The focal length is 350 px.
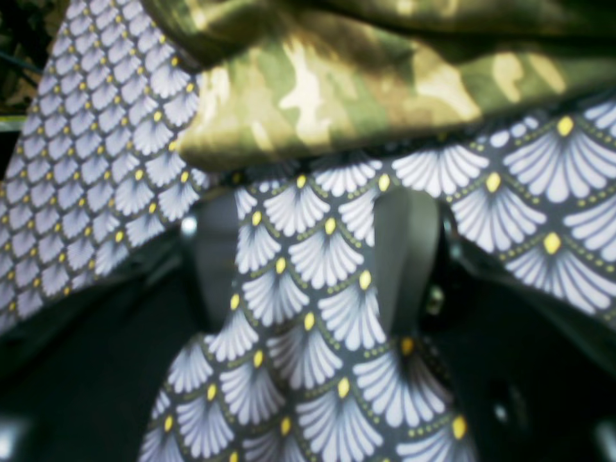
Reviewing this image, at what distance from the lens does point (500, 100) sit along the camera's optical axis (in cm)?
11.8

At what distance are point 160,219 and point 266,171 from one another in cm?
7.3

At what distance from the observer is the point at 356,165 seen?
14.9 centimetres

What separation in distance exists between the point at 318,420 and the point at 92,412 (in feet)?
0.28

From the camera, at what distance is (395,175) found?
139mm

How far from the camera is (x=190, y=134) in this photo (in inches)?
6.69

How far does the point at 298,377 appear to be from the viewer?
0.14 meters

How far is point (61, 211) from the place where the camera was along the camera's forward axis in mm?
259

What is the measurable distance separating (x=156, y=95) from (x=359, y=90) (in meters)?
0.16

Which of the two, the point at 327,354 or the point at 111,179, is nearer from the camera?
the point at 327,354

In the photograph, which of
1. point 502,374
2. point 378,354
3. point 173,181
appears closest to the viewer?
point 502,374

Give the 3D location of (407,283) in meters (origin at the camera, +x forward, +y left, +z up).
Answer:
(0.080, -0.023, -0.012)

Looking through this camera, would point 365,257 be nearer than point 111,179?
Yes

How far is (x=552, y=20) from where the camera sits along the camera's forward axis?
0.347 ft

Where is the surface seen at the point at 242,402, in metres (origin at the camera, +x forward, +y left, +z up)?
(0.144, 0.027, -0.071)

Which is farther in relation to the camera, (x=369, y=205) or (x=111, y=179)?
(x=111, y=179)

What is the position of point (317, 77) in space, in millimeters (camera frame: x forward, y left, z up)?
(164, -4, 72)

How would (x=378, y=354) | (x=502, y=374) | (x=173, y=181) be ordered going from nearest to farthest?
(x=502, y=374), (x=378, y=354), (x=173, y=181)

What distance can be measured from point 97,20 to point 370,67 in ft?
1.02

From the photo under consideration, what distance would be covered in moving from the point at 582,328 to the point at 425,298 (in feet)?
0.10

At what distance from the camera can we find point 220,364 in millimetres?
155

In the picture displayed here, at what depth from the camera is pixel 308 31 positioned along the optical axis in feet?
0.55

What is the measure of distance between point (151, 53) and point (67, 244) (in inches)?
5.99
